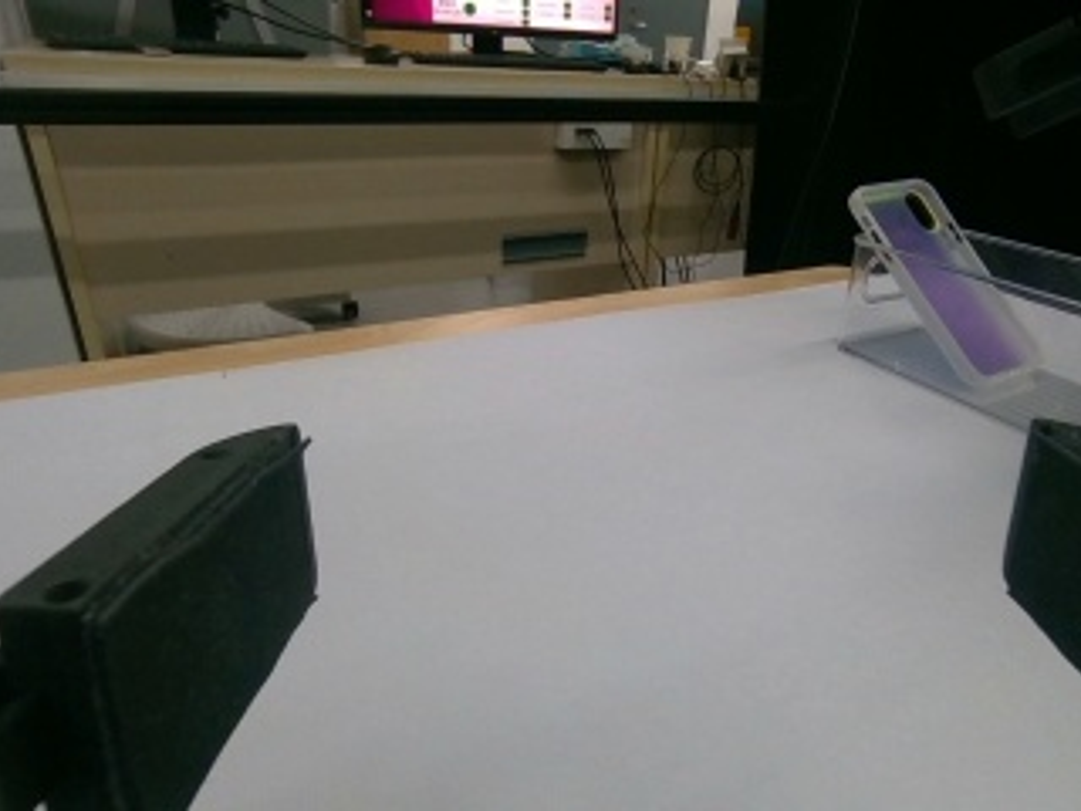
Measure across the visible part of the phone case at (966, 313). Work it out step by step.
Physical size ≈ 15.3 cm
Opposite edges: (879, 182), (1014, 384)
Size in the image = √((1014 − 879)² + (384 − 182)²) = 243 px
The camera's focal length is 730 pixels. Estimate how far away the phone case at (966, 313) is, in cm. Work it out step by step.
Depth = focal length × physical size / size in the image = 730 × 15.3 / 243 = 46.0 cm
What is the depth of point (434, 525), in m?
0.28
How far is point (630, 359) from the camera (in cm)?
44.5
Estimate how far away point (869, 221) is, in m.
0.45
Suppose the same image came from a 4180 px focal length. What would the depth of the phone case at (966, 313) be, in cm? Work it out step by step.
Depth = focal length × physical size / size in the image = 4180 × 15.3 / 243 = 263.2 cm
